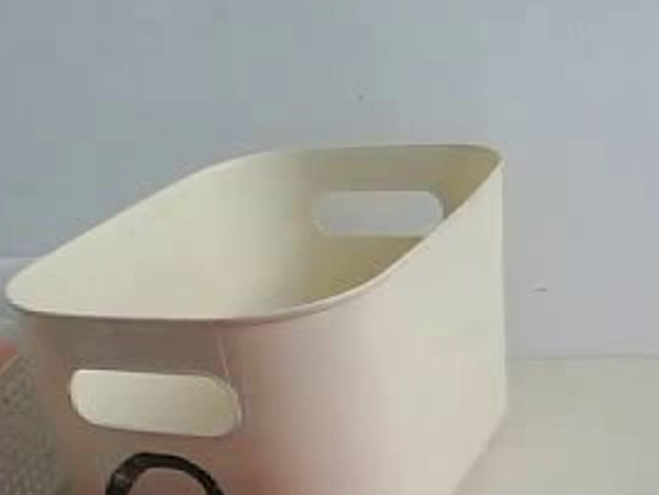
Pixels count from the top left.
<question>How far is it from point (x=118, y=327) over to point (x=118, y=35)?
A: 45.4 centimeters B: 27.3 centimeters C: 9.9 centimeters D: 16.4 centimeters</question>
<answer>B</answer>
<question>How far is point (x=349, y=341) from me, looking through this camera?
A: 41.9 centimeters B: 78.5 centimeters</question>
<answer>A</answer>
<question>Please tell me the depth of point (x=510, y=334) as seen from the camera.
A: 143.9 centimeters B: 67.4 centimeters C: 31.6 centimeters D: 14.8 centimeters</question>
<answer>B</answer>
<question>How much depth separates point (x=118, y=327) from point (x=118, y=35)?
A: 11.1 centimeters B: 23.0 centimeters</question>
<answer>B</answer>
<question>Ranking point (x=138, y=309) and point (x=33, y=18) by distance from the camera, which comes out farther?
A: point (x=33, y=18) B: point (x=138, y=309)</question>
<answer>A</answer>
